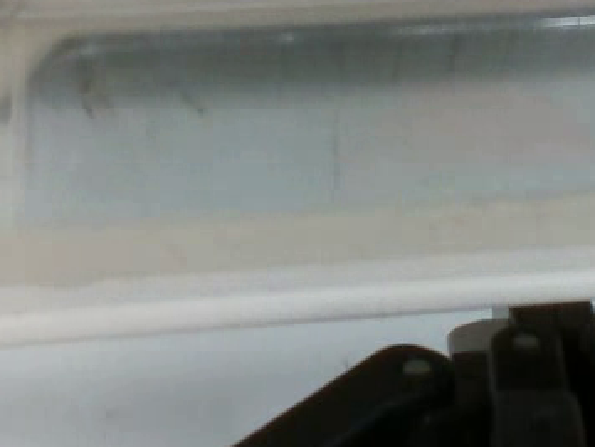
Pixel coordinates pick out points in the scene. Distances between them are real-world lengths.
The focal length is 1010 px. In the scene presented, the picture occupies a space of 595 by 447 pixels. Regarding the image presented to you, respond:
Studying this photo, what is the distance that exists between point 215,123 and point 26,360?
0.358 feet

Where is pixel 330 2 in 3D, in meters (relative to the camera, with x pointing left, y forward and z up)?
(-0.012, 0.386, 0.085)

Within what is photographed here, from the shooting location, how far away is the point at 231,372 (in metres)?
0.351

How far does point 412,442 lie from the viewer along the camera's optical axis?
136 millimetres

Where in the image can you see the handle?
(173, 310)

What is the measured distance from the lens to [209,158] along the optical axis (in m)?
0.385

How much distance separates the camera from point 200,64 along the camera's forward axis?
0.402 m

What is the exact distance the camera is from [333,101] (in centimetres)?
38.9

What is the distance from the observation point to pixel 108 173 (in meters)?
0.385

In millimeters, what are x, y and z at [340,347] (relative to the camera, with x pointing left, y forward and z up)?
(-15, 360, -44)

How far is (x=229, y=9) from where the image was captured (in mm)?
385

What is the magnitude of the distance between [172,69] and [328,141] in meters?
0.071

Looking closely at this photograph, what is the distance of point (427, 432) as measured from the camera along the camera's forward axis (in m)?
0.137

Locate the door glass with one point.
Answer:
(426, 140)
